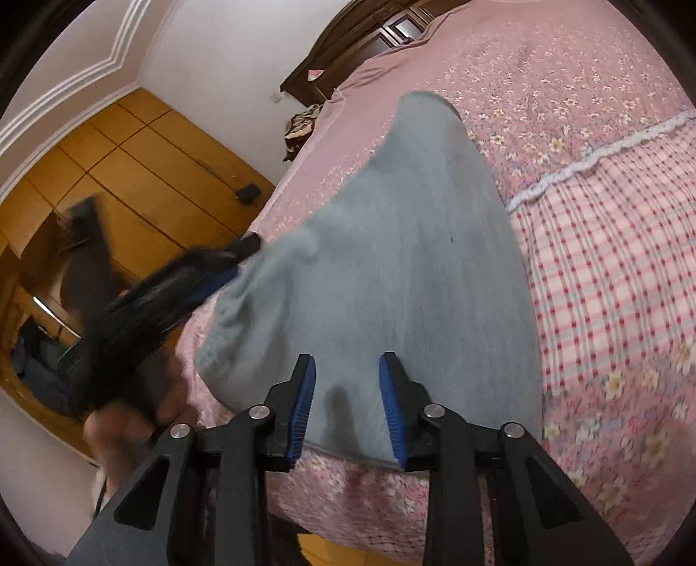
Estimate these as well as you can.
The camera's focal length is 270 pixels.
### the surface at <530, 407> further from lens than the surface at <323, 436>
Write 1 for yes and 0 for no.
0

### the surface at <433, 385> further from lens than the surface at <187, 125>
Write 1 for yes and 0 for no.
0

### the surface at <247, 193> further from lens than the surface at <486, 183>
Write 1 for yes and 0 for no.
1

### Please report the distance between the lens and the surface at <369, 124>.
Its depth is about 44.2 centimeters.

### I need the actual distance from the surface at <486, 183> to the surface at <187, 125>, not the on-screen one.
About 333.4 centimeters.

